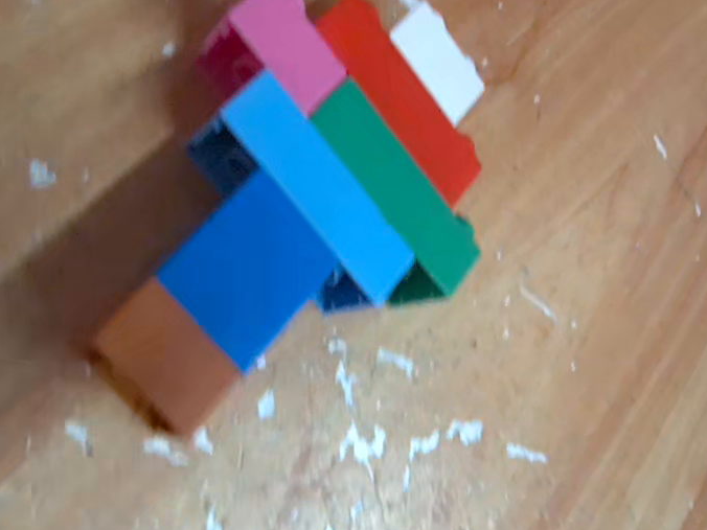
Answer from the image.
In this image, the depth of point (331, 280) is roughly twenty centimetres.
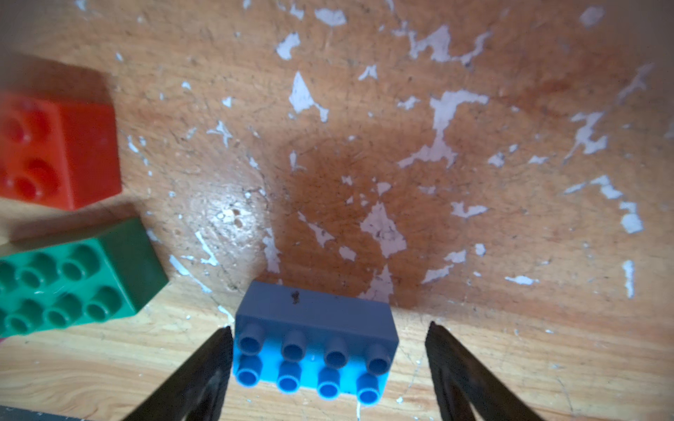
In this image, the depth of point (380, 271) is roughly ten centimetres.
